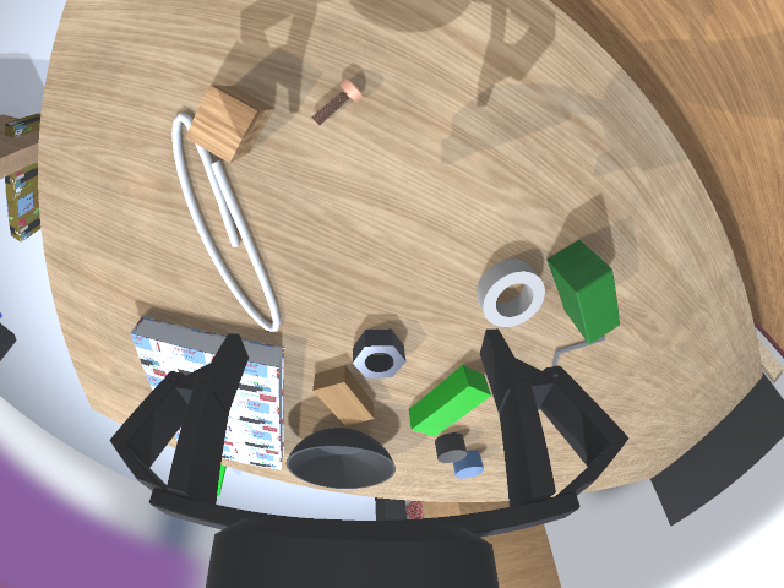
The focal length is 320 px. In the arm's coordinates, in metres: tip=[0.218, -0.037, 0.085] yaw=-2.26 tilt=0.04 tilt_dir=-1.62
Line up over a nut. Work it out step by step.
Nut: at (379, 361)
Where the gripper would land: (363, 236)
Gap right in the image: about 0.007 m
Gap up in the image: about -0.116 m
Image right, in the arm's axes = (cos(yaw), sin(yaw)) = (cos(-2.26), sin(-2.26)) = (-0.636, -0.772)
Image up, in the arm's axes = (-sin(yaw), cos(yaw)) = (0.772, -0.636)
Move = gap right * image right + gap up * image up = 0.007 * (-0.636, -0.772) + (-0.116) * (0.772, -0.636) = (-0.094, 0.068) m
Goal = tip + move = (0.218, -0.037) + (-0.094, 0.068) = (0.124, 0.031) m
Length of the move = sqrt((-0.094)^2 + 0.068^2) = 0.116 m
Lined up before moving (within 0.02 m)? 0.116 >= 0.02, so no
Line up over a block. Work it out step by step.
Block: at (343, 396)
Where the gripper would land: (363, 236)
Gap right in the image: about -0.026 m
Gap up in the image: about -0.147 m
Image right, in the arm's axes = (cos(yaw), sin(yaw)) = (cos(-2.26), sin(-2.26)) = (-0.636, -0.772)
Image up, in the arm's axes = (-sin(yaw), cos(yaw)) = (0.772, -0.636)
Move = gap right * image right + gap up * image up = -0.026 * (-0.636, -0.772) + (-0.147) * (0.772, -0.636) = (-0.097, 0.114) m
Goal = tip + move = (0.218, -0.037) + (-0.097, 0.114) = (0.121, 0.077) m
Length of the move = sqrt((-0.097)^2 + 0.114^2) = 0.150 m
Lined up before moving (within 0.02 m)? 0.150 >= 0.02, so no
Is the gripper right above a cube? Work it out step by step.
Cube: at (228, 121)
Where the gripper would land: (363, 236)
Gap right in the image: about -0.068 m
Gap up in the image: about 0.088 m
Image right, in the arm's axes = (cos(yaw), sin(yaw)) = (cos(-2.26), sin(-2.26)) = (-0.636, -0.772)
Image up, in the arm's axes = (-sin(yaw), cos(yaw)) = (0.772, -0.636)
Move = gap right * image right + gap up * image up = -0.068 * (-0.636, -0.772) + 0.088 * (0.772, -0.636) = (0.111, -0.003) m
Goal = tip + move = (0.218, -0.037) + (0.111, -0.003) = (0.329, -0.040) m
Length of the move = sqrt(0.111^2 + (-0.003)^2) = 0.111 m
Lined up (within 0.02 m)? 0.111 >= 0.02, so no
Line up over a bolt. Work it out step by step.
Bolt: at (336, 103)
Where the gripper would land: (363, 236)
Gap right in the image: about -0.012 m
Gap up in the image: about 0.090 m
Image right, in the arm's axes = (cos(yaw), sin(yaw)) = (cos(-2.26), sin(-2.26)) = (-0.636, -0.772)
Image up, in the arm's axes = (-sin(yaw), cos(yaw)) = (0.772, -0.636)
Move = gap right * image right + gap up * image up = -0.012 * (-0.636, -0.772) + 0.090 * (0.772, -0.636) = (0.077, -0.048) m
Goal = tip + move = (0.218, -0.037) + (0.077, -0.048) = (0.295, -0.085) m
Length of the move = sqrt(0.077^2 + (-0.048)^2) = 0.091 m
Lined up before moving (within 0.02 m)? 0.091 >= 0.02, so no
